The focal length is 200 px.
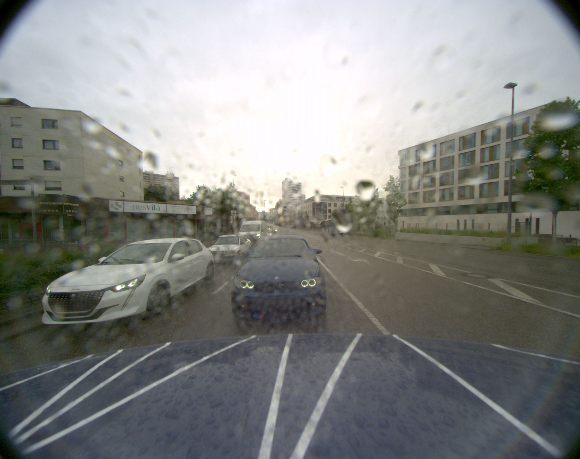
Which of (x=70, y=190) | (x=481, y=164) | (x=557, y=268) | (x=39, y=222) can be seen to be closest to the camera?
(x=557, y=268)

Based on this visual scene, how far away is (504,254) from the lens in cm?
1117

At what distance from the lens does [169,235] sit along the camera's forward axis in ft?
63.6

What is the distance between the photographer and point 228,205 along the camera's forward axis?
45.3 m

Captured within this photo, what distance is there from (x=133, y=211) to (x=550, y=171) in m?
26.2

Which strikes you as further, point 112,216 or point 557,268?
point 112,216

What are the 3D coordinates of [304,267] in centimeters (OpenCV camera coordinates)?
(27, 72, 413)

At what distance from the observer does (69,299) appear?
10.5ft

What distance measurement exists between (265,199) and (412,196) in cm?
4141

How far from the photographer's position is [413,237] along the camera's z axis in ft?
65.8

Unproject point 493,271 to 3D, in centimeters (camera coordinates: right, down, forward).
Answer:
(726, 143, 730)

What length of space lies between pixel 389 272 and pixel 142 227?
63.3 feet

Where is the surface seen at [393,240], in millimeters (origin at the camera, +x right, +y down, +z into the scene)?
(11197, 930, 22247)

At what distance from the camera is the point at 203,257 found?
6195 mm

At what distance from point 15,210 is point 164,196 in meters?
49.2

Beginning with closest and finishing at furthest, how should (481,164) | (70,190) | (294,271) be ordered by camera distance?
(294,271) < (70,190) < (481,164)

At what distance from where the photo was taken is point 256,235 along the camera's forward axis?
56.6 feet

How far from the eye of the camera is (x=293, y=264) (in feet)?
14.0

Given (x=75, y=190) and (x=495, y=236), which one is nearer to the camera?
(x=495, y=236)

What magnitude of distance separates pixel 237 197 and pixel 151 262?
4732cm

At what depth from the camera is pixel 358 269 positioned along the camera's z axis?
8.06 metres

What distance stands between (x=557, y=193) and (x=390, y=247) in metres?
8.52

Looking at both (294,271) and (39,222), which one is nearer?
(294,271)
